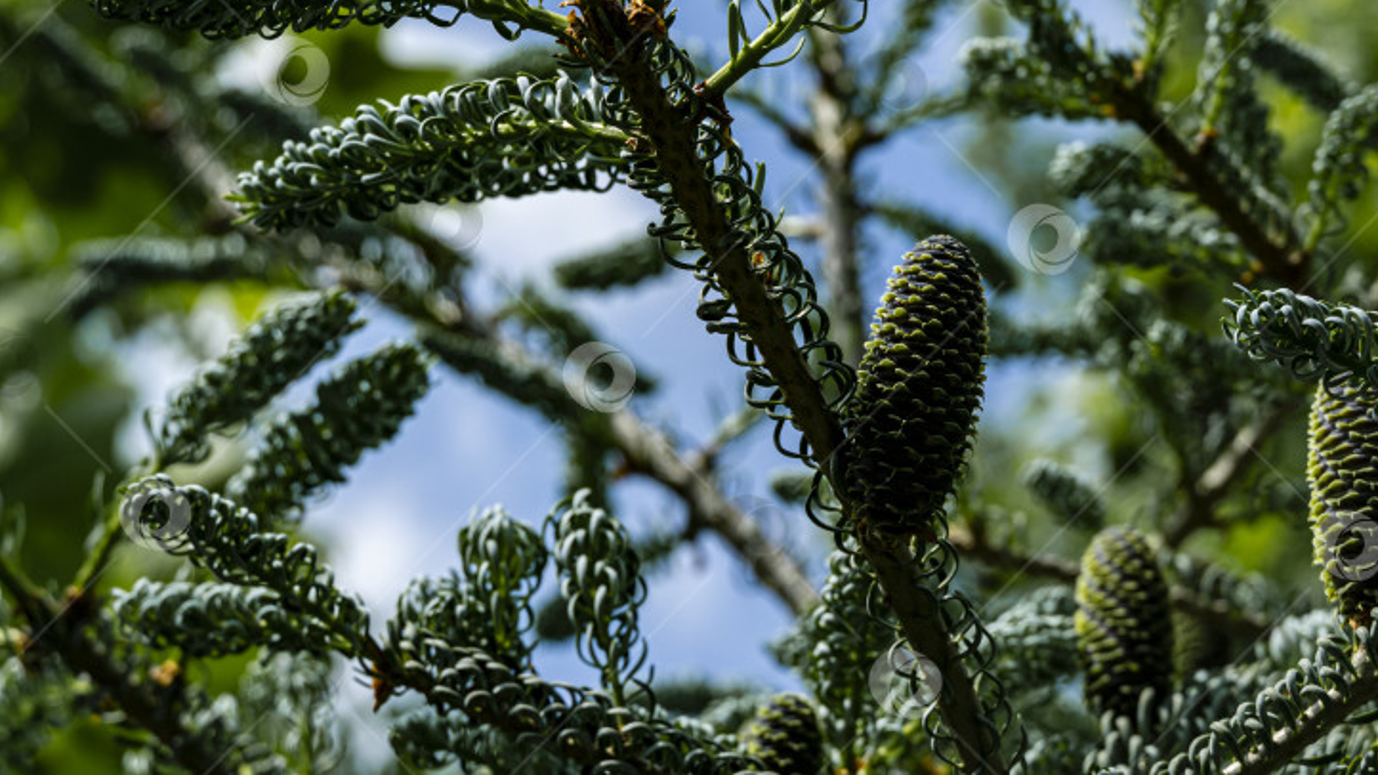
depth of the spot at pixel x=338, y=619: 43.0 centimetres
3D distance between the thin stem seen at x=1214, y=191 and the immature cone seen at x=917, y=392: 18.7 centimetres
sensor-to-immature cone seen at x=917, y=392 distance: 39.0 centimetres
